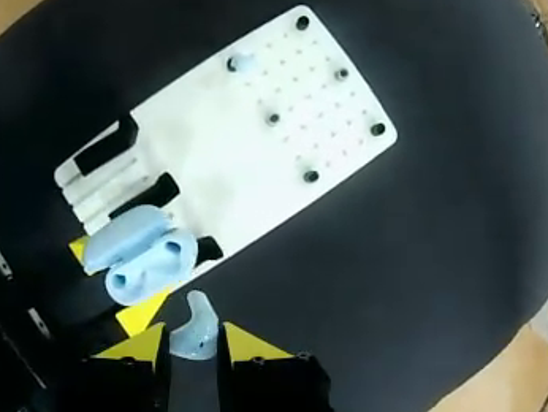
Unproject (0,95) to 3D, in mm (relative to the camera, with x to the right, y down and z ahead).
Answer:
(-286, -123, 257)

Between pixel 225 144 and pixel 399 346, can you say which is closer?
pixel 225 144

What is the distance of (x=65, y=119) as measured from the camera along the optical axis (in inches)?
10.68

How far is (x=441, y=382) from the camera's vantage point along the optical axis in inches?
13.81

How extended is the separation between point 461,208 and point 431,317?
0.406 feet

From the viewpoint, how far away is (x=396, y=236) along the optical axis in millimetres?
322

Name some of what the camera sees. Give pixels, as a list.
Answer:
- earbud [194, 328]

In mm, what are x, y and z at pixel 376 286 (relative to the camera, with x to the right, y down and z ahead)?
(106, 79, 324)

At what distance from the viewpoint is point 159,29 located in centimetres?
27.8

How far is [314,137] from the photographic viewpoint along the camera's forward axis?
0.30 metres

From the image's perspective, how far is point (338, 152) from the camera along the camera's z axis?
302 mm

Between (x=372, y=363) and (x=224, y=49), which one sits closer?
(x=224, y=49)

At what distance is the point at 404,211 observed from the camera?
1.054 ft

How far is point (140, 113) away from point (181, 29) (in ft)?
0.31

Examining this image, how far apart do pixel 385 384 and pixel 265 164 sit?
0.28m

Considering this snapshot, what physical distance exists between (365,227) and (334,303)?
79 millimetres

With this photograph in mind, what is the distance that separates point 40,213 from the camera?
0.896 ft
